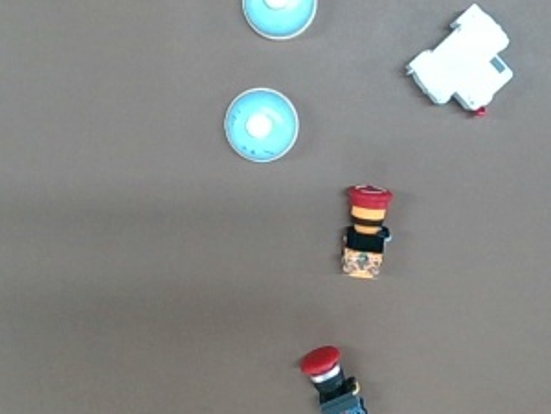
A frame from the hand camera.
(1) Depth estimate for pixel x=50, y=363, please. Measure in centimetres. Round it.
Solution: About 67cm from the camera.
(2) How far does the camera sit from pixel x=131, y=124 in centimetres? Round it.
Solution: Somewhere near 64cm.
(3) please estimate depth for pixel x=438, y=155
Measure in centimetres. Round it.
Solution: That's 62cm.
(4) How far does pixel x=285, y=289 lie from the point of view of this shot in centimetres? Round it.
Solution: Roughly 65cm.
